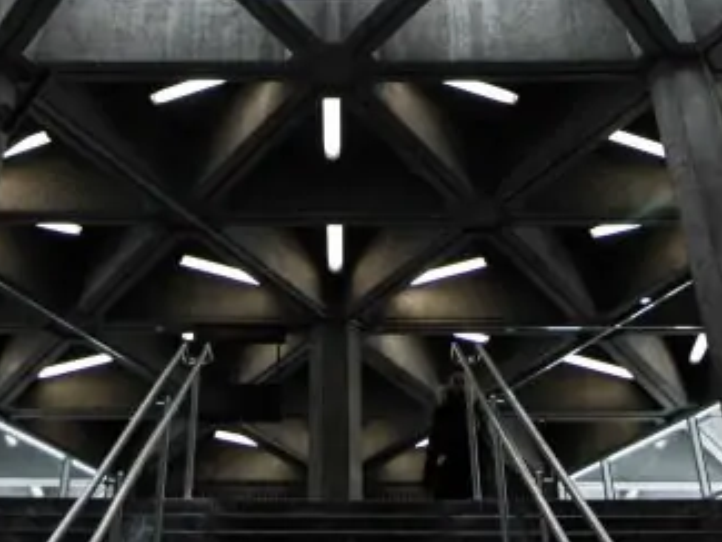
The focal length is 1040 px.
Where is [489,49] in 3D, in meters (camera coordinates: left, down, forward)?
(-1.44, -2.48, 11.93)

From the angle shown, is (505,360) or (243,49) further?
(505,360)

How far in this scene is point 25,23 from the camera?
10.8 m

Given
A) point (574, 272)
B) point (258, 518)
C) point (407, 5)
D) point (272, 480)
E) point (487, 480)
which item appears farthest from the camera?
point (272, 480)

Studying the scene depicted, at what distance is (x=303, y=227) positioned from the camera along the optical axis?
52.1ft

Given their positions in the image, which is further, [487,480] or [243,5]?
[243,5]

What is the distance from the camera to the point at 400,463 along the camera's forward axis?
21.8 metres

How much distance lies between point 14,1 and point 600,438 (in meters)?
14.5

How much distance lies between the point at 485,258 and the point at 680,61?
5746 mm

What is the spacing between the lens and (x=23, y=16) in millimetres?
10723

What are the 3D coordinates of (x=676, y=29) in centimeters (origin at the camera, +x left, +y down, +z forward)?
(-334, -254, 1130)

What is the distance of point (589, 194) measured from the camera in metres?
14.2

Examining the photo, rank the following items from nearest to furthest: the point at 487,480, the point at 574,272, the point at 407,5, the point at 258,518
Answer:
the point at 258,518 → the point at 487,480 → the point at 407,5 → the point at 574,272

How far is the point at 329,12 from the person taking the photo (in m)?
11.6

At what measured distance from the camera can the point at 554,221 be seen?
1415cm

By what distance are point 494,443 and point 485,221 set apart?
828 cm

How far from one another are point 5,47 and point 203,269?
6.06 m

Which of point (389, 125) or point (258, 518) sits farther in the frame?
point (389, 125)

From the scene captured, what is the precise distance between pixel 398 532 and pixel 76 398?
14194mm

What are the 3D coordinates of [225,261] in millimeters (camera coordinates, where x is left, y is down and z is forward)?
(2032, -142, 15555)

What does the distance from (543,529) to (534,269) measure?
11078 mm

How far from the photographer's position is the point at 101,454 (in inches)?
807

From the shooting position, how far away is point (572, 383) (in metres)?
19.1
